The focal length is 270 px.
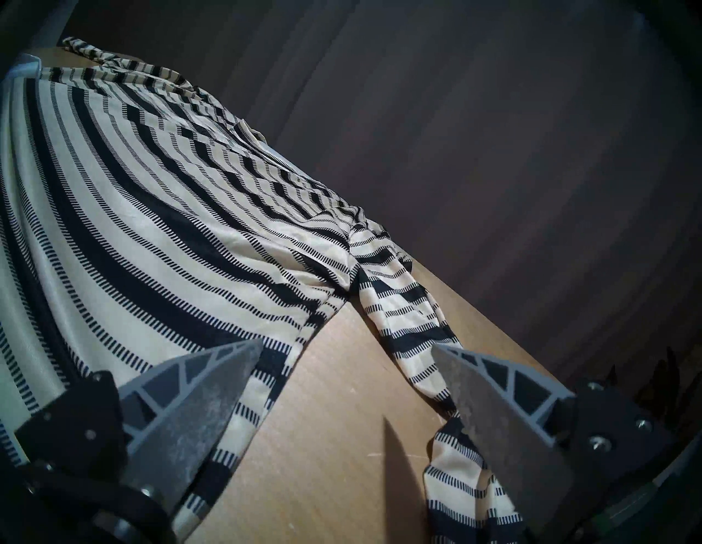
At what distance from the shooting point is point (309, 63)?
3.069 feet

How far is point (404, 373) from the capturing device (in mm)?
181

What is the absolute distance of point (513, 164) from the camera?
0.807m

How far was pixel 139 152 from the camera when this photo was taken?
19.9 centimetres

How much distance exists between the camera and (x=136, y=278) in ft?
0.390

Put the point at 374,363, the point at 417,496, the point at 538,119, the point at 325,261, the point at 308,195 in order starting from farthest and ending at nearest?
the point at 538,119 > the point at 308,195 > the point at 325,261 > the point at 374,363 > the point at 417,496

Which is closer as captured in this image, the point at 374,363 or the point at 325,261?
the point at 374,363

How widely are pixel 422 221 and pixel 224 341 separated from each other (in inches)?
36.89

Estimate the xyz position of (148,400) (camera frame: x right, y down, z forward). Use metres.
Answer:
(-0.052, 0.034, 0.061)

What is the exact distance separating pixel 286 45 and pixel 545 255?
1.242m

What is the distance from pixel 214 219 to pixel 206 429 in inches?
6.04

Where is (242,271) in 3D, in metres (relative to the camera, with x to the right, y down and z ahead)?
(-0.065, 0.001, 0.163)

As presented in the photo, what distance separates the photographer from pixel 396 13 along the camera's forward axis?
0.792 m

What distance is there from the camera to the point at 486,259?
2.990 ft

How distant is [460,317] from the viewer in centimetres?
33.0

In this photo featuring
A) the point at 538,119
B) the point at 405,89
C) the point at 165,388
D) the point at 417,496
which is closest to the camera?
the point at 165,388

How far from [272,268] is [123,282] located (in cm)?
8.6

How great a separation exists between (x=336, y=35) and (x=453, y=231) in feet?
2.795

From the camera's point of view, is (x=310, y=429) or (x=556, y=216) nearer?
(x=310, y=429)

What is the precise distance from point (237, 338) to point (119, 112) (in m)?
0.297

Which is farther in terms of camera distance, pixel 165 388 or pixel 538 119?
pixel 538 119

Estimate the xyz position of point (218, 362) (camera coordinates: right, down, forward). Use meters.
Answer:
(-0.042, 0.030, 0.084)

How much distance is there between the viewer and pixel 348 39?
2.851 ft
